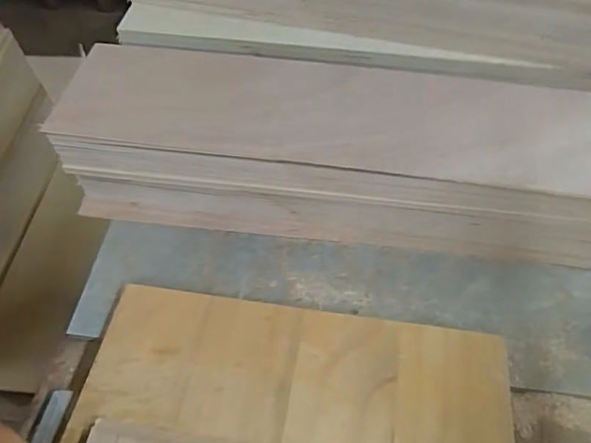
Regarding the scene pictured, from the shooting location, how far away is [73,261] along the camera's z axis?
69.3 centimetres

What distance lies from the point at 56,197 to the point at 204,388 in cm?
49.0

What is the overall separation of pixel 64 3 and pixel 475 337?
1911mm

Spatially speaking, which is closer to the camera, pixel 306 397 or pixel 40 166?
pixel 306 397

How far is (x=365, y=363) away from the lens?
298 mm

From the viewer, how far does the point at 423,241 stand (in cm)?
34.8

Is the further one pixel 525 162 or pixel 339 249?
pixel 339 249

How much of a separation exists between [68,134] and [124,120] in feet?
0.121

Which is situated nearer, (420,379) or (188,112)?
(420,379)

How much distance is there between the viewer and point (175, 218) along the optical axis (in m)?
0.373

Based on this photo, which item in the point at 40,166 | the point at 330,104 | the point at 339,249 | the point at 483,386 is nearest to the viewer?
the point at 483,386

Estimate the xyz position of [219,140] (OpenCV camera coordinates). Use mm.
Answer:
(-48, -51, 308)

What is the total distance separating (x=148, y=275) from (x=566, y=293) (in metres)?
0.290

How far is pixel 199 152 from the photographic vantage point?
0.311m

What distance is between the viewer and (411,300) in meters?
0.331

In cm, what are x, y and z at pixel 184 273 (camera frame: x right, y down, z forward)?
(-7.9, 3.7, 34.7)

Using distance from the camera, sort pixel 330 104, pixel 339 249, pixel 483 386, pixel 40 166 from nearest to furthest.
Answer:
pixel 483 386 < pixel 330 104 < pixel 339 249 < pixel 40 166

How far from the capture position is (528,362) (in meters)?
0.304

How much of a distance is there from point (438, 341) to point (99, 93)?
0.283 meters

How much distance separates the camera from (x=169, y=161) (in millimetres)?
322

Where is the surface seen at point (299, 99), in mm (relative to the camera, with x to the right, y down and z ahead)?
(3, -82, 325)

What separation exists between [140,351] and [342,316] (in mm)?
131

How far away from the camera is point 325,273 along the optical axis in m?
0.346
